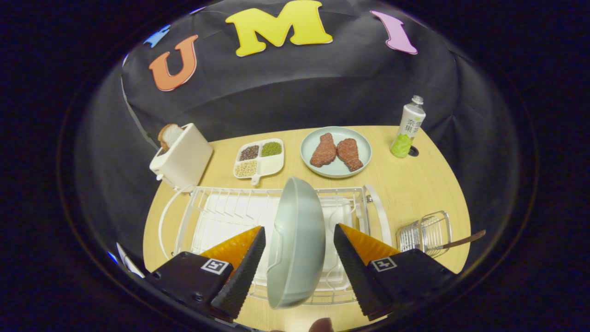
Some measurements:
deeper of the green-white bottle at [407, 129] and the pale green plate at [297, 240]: The green-white bottle.
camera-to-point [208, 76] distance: 0.384 m.
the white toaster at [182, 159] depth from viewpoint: 0.335 m.
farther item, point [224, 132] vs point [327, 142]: Point [224, 132].
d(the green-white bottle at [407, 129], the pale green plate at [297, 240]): 0.396 m.
